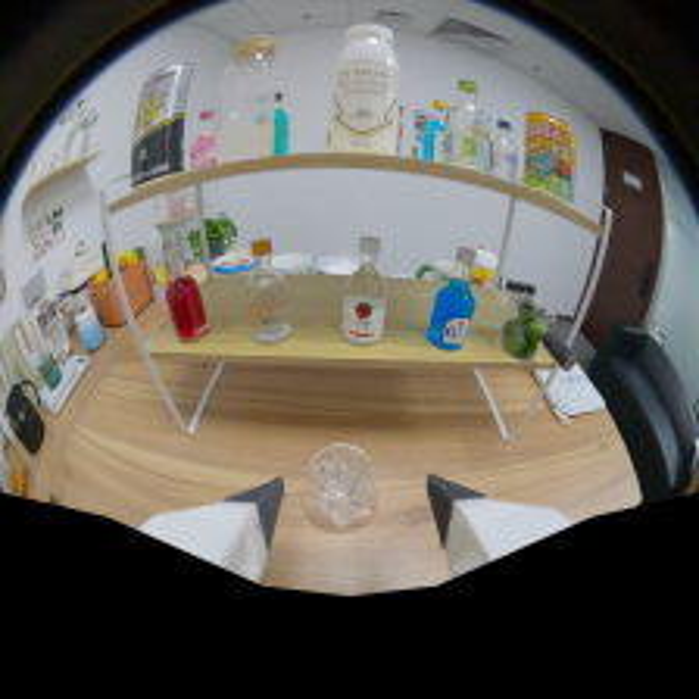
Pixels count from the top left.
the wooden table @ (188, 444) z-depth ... 32.7 cm
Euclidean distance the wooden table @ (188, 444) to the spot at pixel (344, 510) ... 24.6 cm
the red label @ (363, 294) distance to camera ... 22.7 cm
